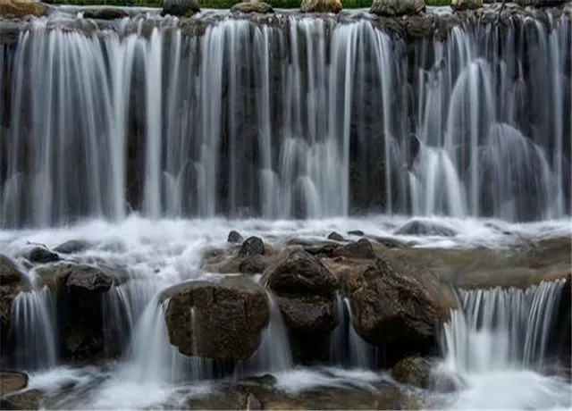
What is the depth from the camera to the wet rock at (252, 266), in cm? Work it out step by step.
Edge pixels: (239, 265), (266, 265)
Real size across the view ≈ 33.8 cm
Size in the image = 266 - 239 = 27 px
Focal length ≈ 720 px
Depth = focal length · real size / size in the image = 720 · 33.8 / 27 = 901.3 cm
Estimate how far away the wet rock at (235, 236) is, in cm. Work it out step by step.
Edge pixels: (227, 238), (243, 238)
Real size across the view ≈ 24.2 cm
Size in the image = 243 - 227 = 16 px
Depth = focal length · real size / size in the image = 720 · 24.2 / 16 = 1089.0 cm
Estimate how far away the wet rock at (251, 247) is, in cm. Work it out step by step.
Edge pixels: (239, 249), (265, 249)
Real size across the view ≈ 34.8 cm
Size in the image = 265 - 239 = 26 px
Depth = focal length · real size / size in the image = 720 · 34.8 / 26 = 963.7 cm
